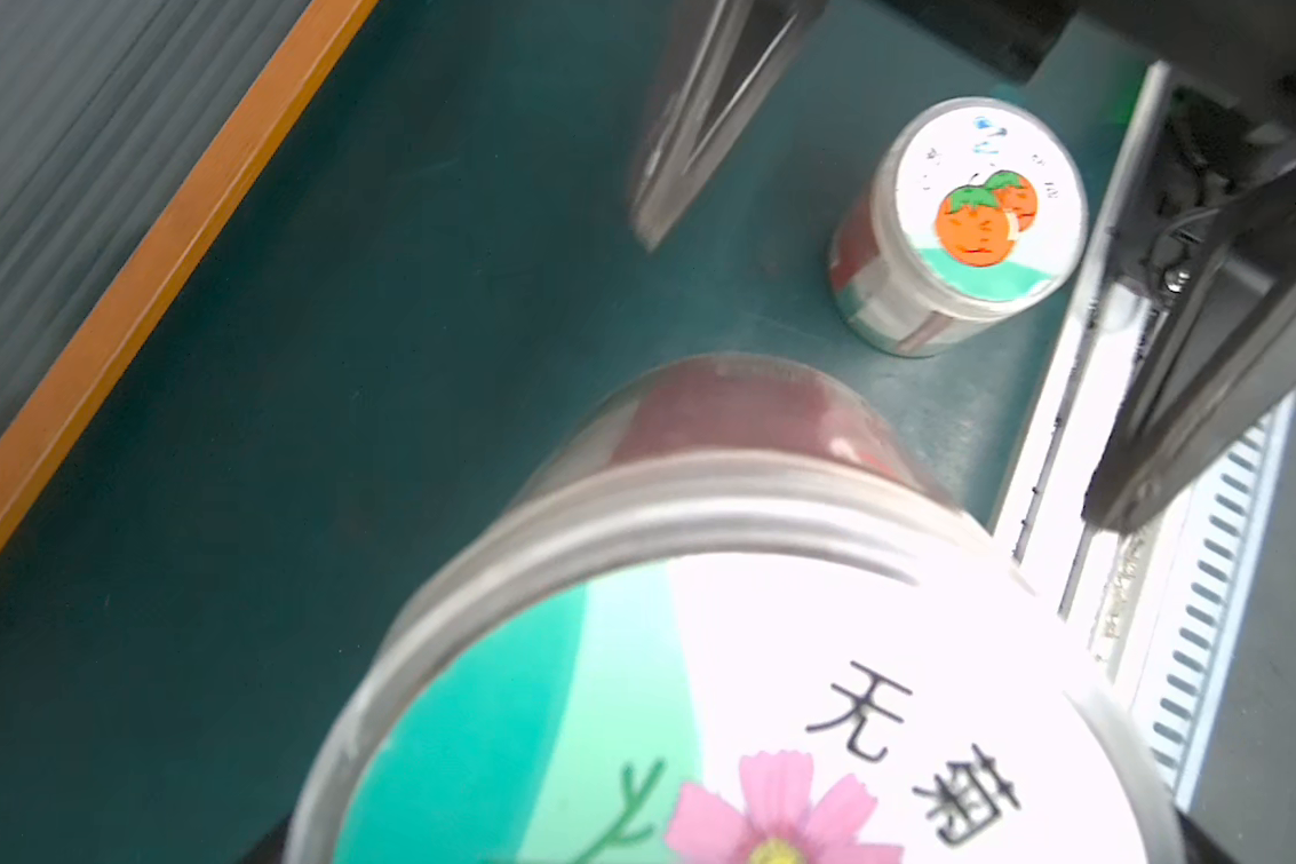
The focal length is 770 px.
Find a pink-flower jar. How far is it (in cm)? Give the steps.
Position in the image: (732, 811)
Edge pixels: (338, 720), (1126, 720)
Size in the image = 1126 - 338 = 788 px
Real size: about 6.6 cm
Depth = focal length * real size / size in the image = 770 * 6.6 / 788 = 6.4 cm
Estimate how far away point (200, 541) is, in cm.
31.3
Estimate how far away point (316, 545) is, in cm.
31.9
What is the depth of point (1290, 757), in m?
0.370
